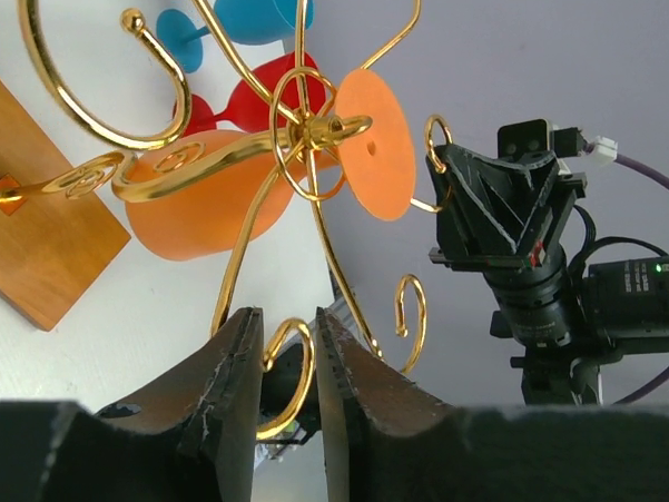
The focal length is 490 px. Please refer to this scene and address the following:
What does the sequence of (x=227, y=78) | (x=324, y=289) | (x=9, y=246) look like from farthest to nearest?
1. (x=324, y=289)
2. (x=227, y=78)
3. (x=9, y=246)

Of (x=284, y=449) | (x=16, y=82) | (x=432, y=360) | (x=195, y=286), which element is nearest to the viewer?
(x=16, y=82)

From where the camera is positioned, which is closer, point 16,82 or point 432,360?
point 16,82

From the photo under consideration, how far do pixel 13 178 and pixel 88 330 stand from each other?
0.516 feet

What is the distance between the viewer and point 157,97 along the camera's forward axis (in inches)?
21.30

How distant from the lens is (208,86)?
61.4 centimetres

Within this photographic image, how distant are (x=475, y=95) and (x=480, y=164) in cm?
46.0

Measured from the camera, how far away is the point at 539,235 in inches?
12.77

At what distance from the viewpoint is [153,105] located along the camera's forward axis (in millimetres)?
534

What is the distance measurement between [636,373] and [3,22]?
0.893m

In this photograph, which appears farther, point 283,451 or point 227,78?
point 283,451

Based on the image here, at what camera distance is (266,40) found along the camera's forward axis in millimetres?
513

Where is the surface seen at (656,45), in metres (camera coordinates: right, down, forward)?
(0.395, -0.254, 0.628)

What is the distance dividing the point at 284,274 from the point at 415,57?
0.386 meters

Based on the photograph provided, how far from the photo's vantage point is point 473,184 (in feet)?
1.018

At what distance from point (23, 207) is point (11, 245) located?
0.034 meters

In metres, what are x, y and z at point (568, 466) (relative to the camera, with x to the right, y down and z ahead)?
(0.015, 0.014, 0.032)

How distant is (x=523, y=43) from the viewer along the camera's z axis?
26.97 inches

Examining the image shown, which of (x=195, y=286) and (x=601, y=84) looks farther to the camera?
(x=601, y=84)

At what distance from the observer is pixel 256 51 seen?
712mm

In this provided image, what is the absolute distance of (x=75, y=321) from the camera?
1.432 ft

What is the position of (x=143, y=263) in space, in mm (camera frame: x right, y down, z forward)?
(-209, 13, 510)

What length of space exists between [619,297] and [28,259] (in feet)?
1.517
